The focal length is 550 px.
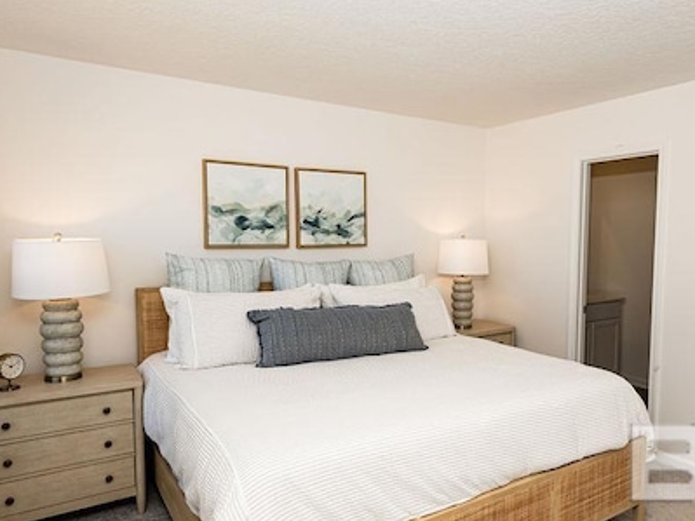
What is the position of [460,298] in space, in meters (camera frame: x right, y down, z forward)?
(0.87, 0.29, 4.08)

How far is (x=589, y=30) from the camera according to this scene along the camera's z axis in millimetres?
2346

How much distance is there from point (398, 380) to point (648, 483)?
175 centimetres

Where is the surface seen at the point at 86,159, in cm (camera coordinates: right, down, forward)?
(-139, -54, 323)

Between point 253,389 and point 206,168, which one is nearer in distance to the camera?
point 253,389

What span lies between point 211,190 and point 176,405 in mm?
1543

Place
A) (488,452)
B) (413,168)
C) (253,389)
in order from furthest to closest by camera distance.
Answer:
(413,168) → (253,389) → (488,452)

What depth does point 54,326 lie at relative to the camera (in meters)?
2.87

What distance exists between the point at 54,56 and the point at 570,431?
3.13 m

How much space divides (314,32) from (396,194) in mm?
1790

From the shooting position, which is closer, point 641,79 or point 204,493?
point 204,493

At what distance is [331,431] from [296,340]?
3.22 feet

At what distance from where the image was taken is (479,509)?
1.90m

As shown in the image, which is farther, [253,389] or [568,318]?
[568,318]

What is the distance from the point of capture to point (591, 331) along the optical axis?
13.9ft

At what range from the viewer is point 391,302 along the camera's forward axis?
330cm

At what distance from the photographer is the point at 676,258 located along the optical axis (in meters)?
3.06

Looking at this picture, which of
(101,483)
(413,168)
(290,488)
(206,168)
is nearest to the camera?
(290,488)

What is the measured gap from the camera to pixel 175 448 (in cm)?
228

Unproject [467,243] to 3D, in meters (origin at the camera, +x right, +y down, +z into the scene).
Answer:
(0.91, -0.13, 4.05)

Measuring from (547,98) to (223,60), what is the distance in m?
1.99

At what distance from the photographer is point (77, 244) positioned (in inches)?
110

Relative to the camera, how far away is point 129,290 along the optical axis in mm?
3350
